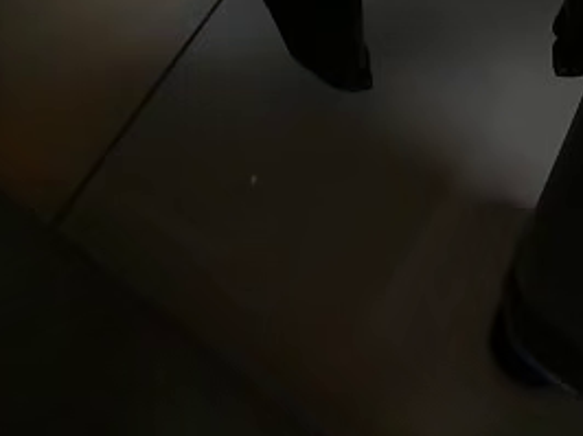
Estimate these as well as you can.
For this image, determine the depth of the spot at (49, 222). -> 665 mm
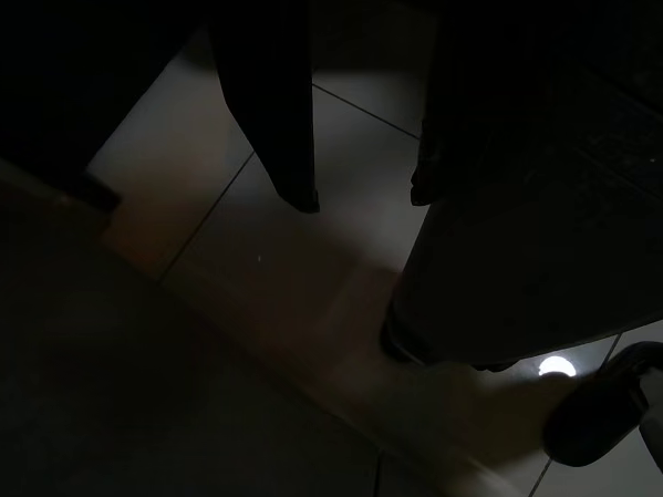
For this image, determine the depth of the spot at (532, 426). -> 533 mm
